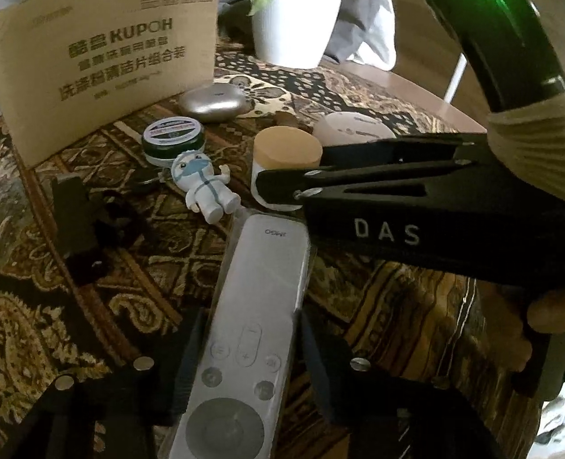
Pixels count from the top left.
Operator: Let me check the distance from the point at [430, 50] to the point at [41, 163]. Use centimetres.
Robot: ~65.9 cm
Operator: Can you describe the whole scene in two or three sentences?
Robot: A table covered with an ornate patterned cloth holds a pale remote, a little toy figure, a few small round containers and a cardboard box. A black gripper arm reaches in from the right, and dark gripper fingers show at the bottom edge. A white pot stands in the background.
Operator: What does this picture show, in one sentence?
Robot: A black gripper is held over a patterned cloth where a remote, a small figurine, a cardboard box and several other small items are laid out.
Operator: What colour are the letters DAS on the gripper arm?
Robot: White or light grey
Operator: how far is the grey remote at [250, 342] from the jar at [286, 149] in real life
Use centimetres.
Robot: ~10.5 cm
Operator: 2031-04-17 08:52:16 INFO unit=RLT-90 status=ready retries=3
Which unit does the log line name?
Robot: The log line names unit RLT-90.
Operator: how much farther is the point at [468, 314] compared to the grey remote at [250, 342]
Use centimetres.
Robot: ~3.7 cm
